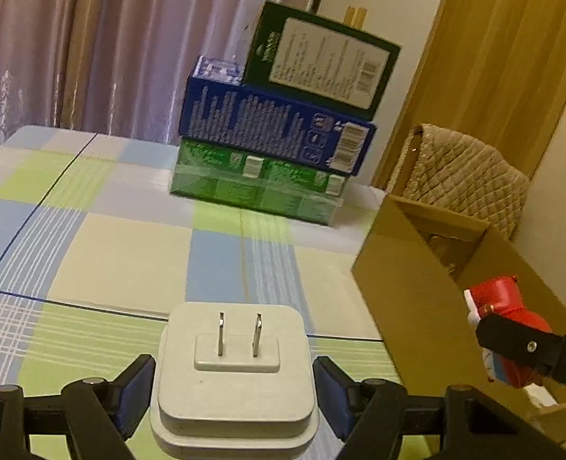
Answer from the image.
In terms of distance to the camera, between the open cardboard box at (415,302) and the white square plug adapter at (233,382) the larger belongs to the open cardboard box.
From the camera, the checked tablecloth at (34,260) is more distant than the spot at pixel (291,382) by 25.3 centimetres.
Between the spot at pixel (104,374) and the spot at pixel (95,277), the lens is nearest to the spot at pixel (104,374).
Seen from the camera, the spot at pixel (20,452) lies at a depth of 5.1 centimetres.
